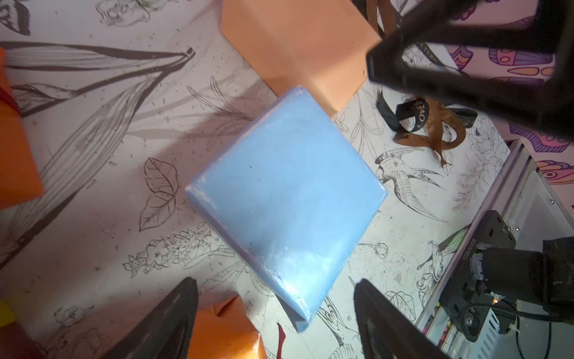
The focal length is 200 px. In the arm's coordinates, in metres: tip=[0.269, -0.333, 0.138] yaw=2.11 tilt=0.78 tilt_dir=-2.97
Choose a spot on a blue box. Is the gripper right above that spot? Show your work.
Blue box: at (288, 192)
Spot straight below the gripper: (253, 271)
Offset right in the picture ≈ 0.025 m
Offset up in the picture ≈ 0.052 m
Picture right, in the arm's axes = (cos(yaw), sin(yaw)) = (cos(2.11), sin(2.11)) = (-0.513, 0.858)
Picture up, in the arm's axes = (-sin(yaw), cos(yaw)) = (-0.858, -0.513)
Move = offset right * picture right + offset up * picture up = 0.025 * (-0.513, 0.858) + 0.052 * (-0.858, -0.513) = (-0.057, -0.005) m
New position = tip + move = (0.269, -0.333) + (-0.057, -0.005) = (0.212, -0.338) m
Distance to move = sqrt((-0.057)^2 + (-0.005)^2) = 0.057 m
Lined up (within 0.02 m)? 0.057 >= 0.02, so no
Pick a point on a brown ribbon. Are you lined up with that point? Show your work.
Brown ribbon: at (438, 130)
Spot straight below the gripper: (253, 271)
Offset right in the picture ≈ 0.314 m
Offset up in the picture ≈ 0.172 m
Picture right, in the arm's axes = (cos(yaw), sin(yaw)) = (cos(2.11), sin(2.11)) = (-0.513, 0.858)
Picture up, in the arm's axes = (-sin(yaw), cos(yaw)) = (-0.858, -0.513)
Move = offset right * picture right + offset up * picture up = 0.314 * (-0.513, 0.858) + 0.172 * (-0.858, -0.513) = (-0.309, 0.181) m
New position = tip + move = (0.269, -0.333) + (-0.309, 0.181) = (-0.040, -0.152) m
Distance to move = sqrt((-0.309)^2 + 0.181^2) = 0.358 m
Lined up (within 0.02 m)? 0.358 >= 0.02, so no
